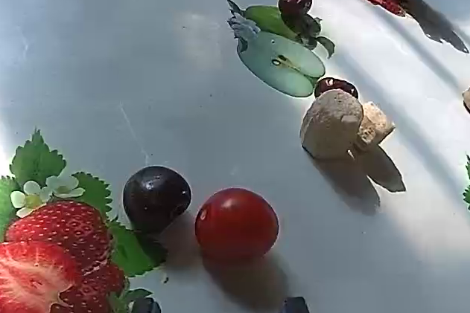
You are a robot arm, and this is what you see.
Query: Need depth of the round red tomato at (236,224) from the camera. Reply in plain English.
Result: The round red tomato at (236,224) has a depth from the camera of 17.0 cm.
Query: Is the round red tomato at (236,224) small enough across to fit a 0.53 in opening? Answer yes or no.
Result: No
